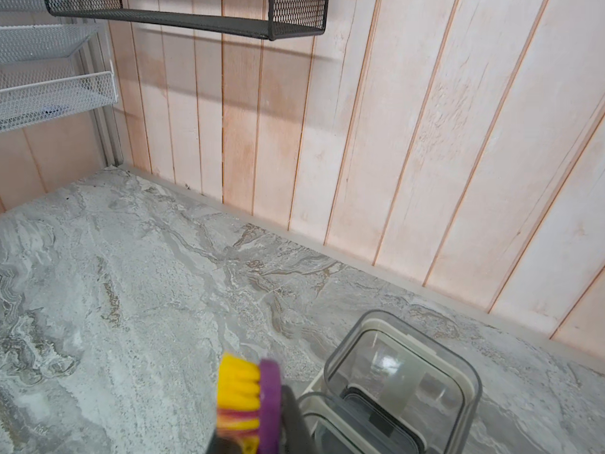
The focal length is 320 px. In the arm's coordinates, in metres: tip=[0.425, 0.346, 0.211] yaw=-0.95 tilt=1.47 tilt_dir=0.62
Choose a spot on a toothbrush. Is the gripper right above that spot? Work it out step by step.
Toothbrush: at (269, 417)
Going straight down, the gripper lands at: (265, 406)
Gap right in the image ≈ 0.000 m
Gap up in the image ≈ -0.011 m
Image right, in the arm's axes = (cos(yaw), sin(yaw)) = (cos(-0.95), sin(-0.95)) = (0.582, -0.813)
Image up, in the arm's axes = (-sin(yaw), cos(yaw)) = (0.813, 0.582)
Move = gap right × image right + gap up × image up = 0.000 × (0.582, -0.813) + (-0.011) × (0.813, 0.582) = (-0.009, -0.006) m
Goal = tip + move = (0.425, 0.346) + (-0.009, -0.006) = (0.416, 0.340) m
Distance to move = √((-0.009)² + (-0.006)²) = 0.011 m
Lined up (within 0.02 m)? 0.011 < 0.02, so yes
